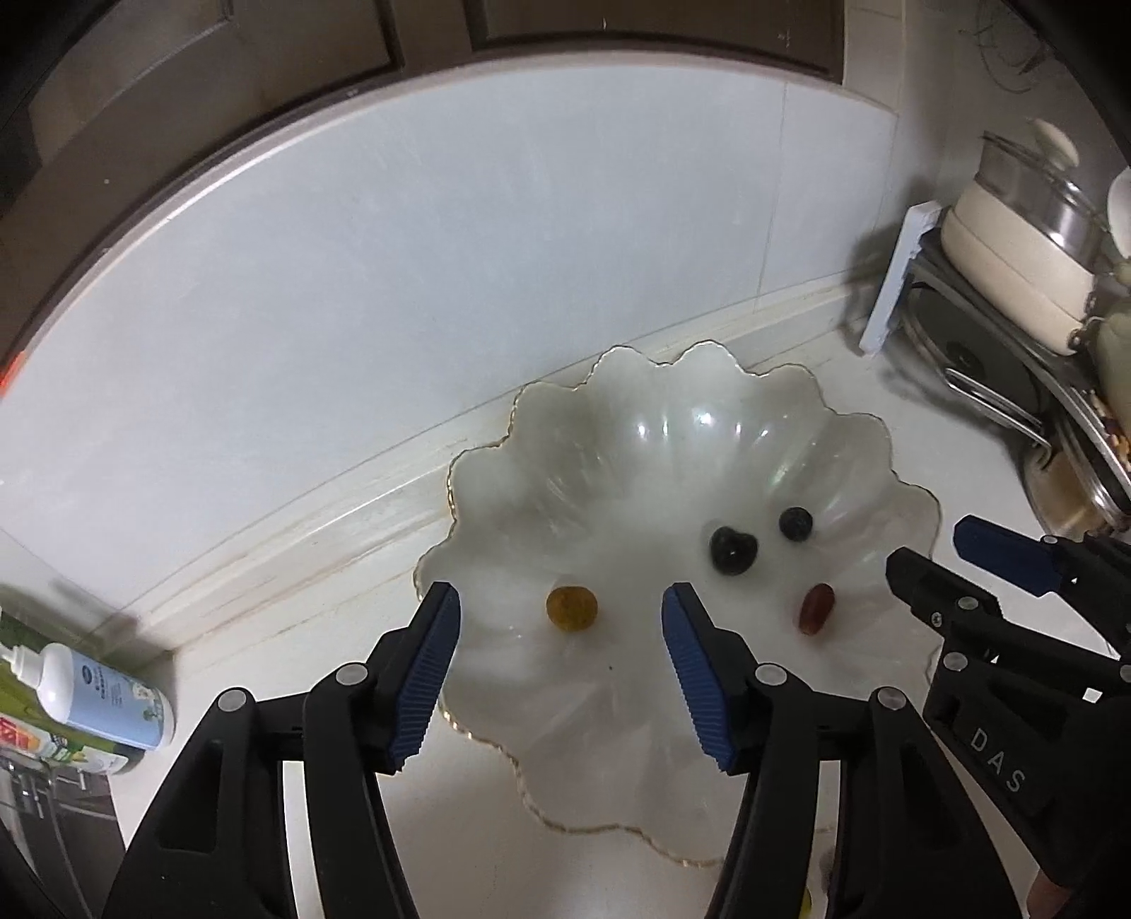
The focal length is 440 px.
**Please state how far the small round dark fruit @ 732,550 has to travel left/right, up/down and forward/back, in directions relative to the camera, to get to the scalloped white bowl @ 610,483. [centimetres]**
left by 6.4; up by 3.7; forward by 4.9

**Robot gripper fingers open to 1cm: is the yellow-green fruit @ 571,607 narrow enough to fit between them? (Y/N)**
N

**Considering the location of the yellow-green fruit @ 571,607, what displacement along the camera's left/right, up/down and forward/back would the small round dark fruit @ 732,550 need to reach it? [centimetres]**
left by 9.0; down by 2.8; back by 0.5

